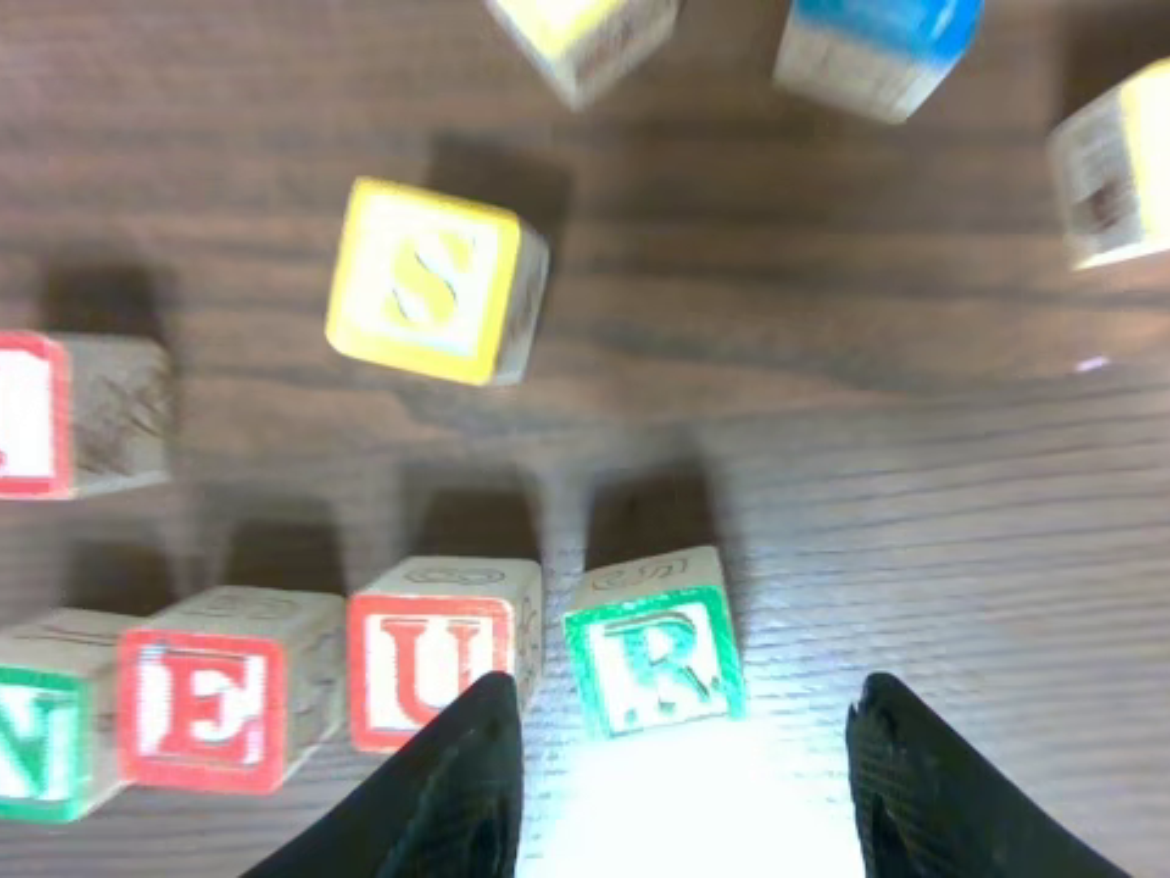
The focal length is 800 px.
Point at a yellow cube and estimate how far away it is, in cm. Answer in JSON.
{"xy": [442, 259], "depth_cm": 14.0}
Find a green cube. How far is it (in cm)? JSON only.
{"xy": [649, 620], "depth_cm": 14.5}
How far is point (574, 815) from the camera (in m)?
0.180
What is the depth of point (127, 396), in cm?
16.0
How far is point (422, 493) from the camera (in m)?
0.174
